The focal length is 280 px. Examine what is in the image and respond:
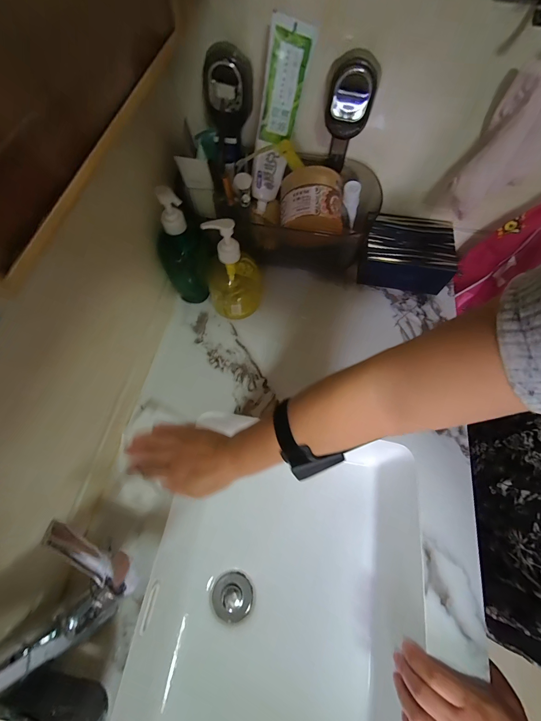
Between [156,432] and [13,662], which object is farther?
[156,432]

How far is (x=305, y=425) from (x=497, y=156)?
1.442 ft

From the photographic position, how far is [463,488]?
39.5 cm

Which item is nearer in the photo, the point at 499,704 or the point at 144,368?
the point at 499,704

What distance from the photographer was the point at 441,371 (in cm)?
23.7

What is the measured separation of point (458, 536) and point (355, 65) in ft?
1.959

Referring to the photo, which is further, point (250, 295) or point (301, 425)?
point (250, 295)

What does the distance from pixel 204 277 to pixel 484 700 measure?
24.38 inches

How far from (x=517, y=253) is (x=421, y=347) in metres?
0.417

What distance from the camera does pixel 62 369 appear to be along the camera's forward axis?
441mm

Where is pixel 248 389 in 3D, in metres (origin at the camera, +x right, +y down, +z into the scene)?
(-0.035, 0.046, 0.446)

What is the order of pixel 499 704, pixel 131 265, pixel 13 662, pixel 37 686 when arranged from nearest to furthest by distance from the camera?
pixel 13 662, pixel 37 686, pixel 499 704, pixel 131 265

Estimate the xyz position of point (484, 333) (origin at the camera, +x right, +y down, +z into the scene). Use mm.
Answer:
(162, -20, 215)

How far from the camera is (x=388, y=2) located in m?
0.306

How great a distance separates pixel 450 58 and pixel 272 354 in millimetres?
454

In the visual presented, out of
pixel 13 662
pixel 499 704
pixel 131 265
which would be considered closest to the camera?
pixel 13 662

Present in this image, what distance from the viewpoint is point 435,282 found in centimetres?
50.1

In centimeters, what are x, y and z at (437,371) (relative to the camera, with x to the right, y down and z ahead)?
(14.1, 0.9, 23.9)

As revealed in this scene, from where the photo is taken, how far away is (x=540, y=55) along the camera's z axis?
1.079ft

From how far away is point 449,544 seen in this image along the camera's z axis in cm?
36.7

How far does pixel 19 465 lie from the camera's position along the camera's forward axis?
353 mm

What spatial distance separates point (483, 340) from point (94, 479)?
18.35 inches

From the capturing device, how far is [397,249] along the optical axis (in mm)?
489
